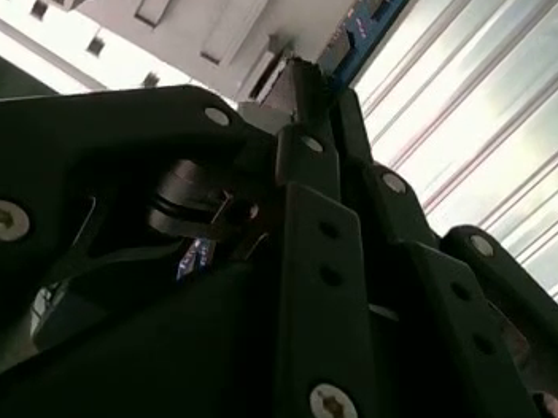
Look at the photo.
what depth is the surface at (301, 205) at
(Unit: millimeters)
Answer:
100
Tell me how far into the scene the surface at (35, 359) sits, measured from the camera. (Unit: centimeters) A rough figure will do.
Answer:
7
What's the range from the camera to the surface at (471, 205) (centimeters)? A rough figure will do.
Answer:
42
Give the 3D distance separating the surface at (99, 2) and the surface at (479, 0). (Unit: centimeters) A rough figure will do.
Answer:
22
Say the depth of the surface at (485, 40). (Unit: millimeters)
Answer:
361
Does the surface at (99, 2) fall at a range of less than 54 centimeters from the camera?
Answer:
Yes
